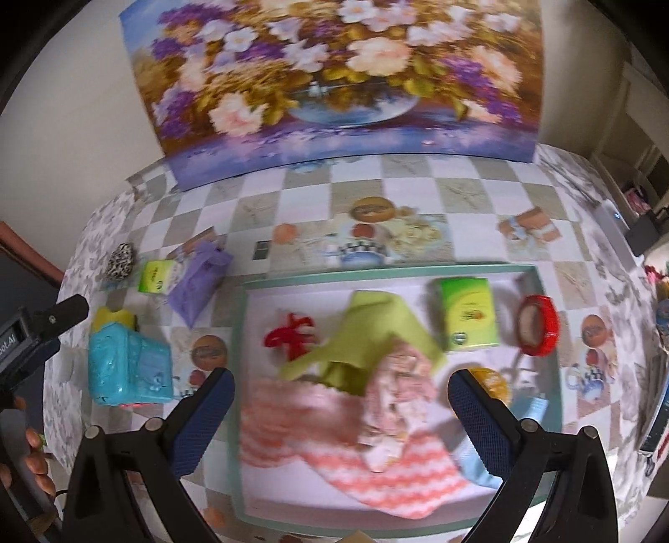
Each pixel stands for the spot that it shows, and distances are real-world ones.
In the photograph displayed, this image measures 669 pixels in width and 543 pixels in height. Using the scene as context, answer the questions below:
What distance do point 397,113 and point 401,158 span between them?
6.6 cm

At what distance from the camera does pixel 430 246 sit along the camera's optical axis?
0.26 meters

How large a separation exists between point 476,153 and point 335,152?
20.8cm

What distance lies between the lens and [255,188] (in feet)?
1.09

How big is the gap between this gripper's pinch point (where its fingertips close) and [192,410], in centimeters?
7.7

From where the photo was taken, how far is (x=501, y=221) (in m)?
0.25

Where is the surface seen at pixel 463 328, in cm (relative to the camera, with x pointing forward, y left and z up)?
(19.5, -10.3, -2.8)

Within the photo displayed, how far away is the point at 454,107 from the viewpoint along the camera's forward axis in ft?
0.81

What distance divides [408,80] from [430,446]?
0.39 metres

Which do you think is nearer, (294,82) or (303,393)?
(303,393)

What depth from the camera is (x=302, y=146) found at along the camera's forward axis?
317 mm

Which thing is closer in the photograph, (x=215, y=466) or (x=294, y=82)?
(x=215, y=466)

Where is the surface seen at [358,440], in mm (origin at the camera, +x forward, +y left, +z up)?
(158, -14, -101)

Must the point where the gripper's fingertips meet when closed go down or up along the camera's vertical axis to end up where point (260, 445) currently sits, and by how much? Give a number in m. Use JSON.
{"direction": "down", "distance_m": 0.081}

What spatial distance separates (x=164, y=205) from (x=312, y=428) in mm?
443

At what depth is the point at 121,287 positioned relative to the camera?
31.8cm

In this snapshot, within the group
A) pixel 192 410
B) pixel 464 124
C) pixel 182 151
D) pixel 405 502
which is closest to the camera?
pixel 192 410

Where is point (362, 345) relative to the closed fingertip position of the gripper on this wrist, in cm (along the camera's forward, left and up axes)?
(5.6, -1.6, -0.1)

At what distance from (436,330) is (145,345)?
0.29m

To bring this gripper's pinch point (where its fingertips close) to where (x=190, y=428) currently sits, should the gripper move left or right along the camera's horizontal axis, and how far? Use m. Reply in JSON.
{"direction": "left", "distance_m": 0.050}

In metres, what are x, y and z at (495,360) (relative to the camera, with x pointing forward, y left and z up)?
(0.201, -0.145, -0.062)

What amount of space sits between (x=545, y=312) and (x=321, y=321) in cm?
20.1

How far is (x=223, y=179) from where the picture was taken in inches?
14.15

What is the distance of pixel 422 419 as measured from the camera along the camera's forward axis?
16.1 cm

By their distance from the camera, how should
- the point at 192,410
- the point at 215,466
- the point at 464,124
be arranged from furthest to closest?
the point at 464,124
the point at 215,466
the point at 192,410

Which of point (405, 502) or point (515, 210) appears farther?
point (515, 210)

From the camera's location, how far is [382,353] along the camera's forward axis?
0.19m
